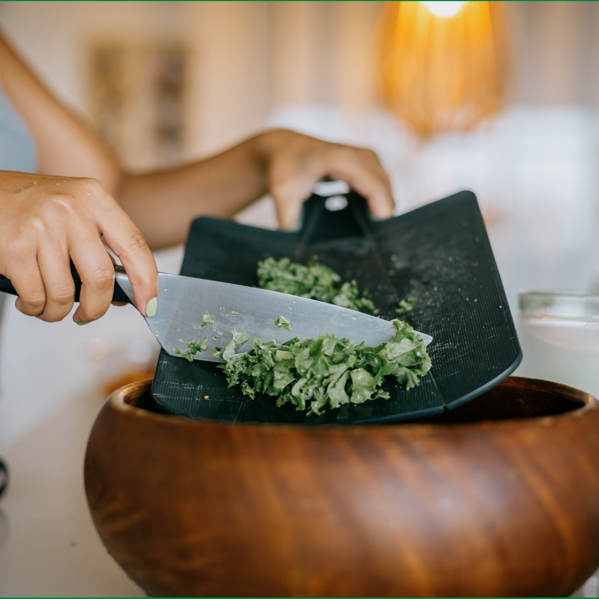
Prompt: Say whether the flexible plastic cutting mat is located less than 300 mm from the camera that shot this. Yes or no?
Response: no

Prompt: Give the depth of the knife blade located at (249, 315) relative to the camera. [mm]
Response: about 524 mm

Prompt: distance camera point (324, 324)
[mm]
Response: about 519 mm

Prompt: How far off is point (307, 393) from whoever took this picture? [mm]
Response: about 463 mm

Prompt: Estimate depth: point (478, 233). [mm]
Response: about 589 mm

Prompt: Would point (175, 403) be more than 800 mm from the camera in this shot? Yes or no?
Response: no

